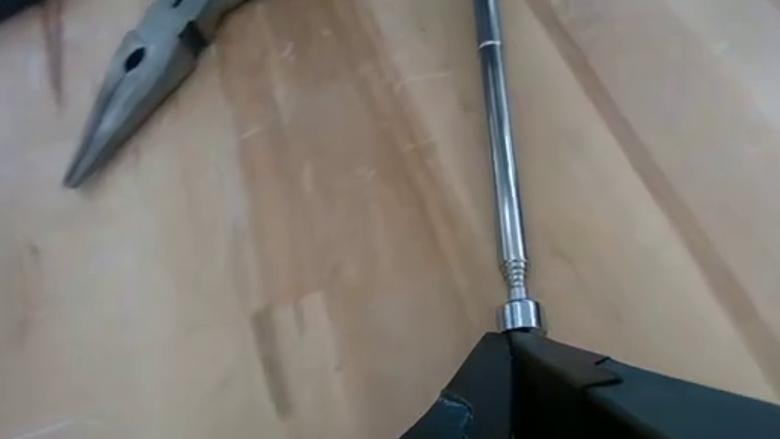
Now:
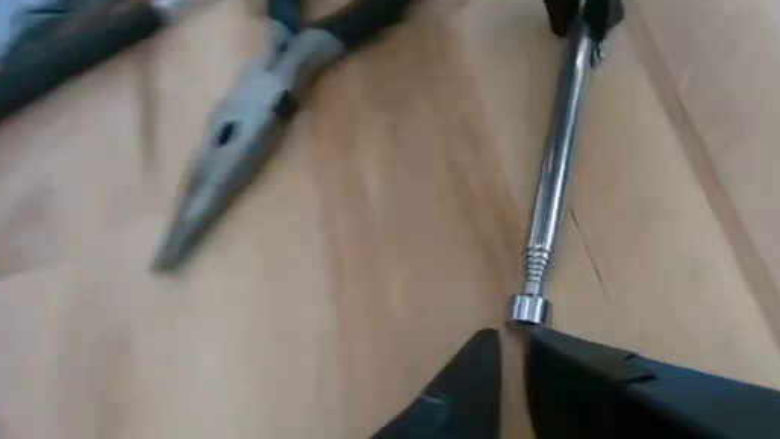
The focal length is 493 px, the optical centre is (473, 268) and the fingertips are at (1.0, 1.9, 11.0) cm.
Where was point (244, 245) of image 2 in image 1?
[157, 170]
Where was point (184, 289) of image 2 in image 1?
[95, 207]
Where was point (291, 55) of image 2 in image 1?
out of view
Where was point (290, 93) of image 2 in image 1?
[195, 23]
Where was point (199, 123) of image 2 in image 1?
[109, 57]
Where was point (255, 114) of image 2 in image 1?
[162, 42]
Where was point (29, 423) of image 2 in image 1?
out of view
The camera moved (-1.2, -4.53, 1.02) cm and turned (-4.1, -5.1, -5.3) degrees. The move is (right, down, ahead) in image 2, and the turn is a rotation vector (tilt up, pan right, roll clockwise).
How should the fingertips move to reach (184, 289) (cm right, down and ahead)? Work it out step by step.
In image 1: (95, 207)
Lens distortion: small
With the camera's turn undone = (95, 207) rotated by (4.1, 5.1, 5.3) degrees = (164, 144)
Disparity in y = 144 - 289 = -145 px
Pixels from centre = 144 - 268 = -124 px
Depth = (focal length × move down - pixels from centre × move ahead) / disparity = (493 × (-4.53) - (-124) × 1.02) / (-145) = (-2233.29 - (-126.48)) / (-145) = -2106.81 / (-145) = 14.5 cm
Right of the camera = (x - centre x) × depth / focal length = (184 - 473) × 14.5 / 493 = -8.5 cm
Down from the camera = (y - centre y) × depth / focal length = (289 - 268) × 14.5 / 493 = 0.6 cm
Offset = (right, down, depth) - fingertips = (-8.5, 0.6, 14.5) - (1.0, 1.9, 11.0) = (-9.5, -1.3, 3.5) cm
Is that point where the fingertips would close? no
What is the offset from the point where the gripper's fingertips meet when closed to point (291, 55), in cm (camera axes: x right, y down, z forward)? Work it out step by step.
In image 1: out of view, so can't triangulate
Depth ≈ 16.1 cm
Right of the camera = (x - centre x) × depth / focal length = (291 - 473) × 16.1 / 493 = -5.9 cm
Down from the camera = (y - centre y) × depth / focal length = (55 - 268) × 16.1 / 493 = -7.0 cm
Offset = (right, down, depth) - fingertips = (-5.9, -7.0, 16.1) - (1.0, 1.9, 11.0) = (-6.9, -8.9, 5.1) cm
Is that point where the fingertips would close? no
